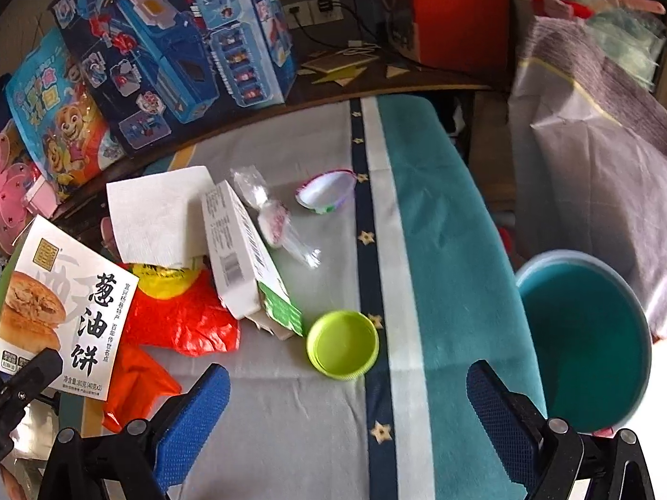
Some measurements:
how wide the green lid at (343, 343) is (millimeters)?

59 mm

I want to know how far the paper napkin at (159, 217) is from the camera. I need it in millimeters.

263 mm

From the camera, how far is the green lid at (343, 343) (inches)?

9.3 in

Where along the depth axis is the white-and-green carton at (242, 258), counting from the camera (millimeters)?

210 mm

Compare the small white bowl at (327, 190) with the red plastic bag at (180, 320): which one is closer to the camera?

the red plastic bag

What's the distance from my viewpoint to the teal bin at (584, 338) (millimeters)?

348 mm

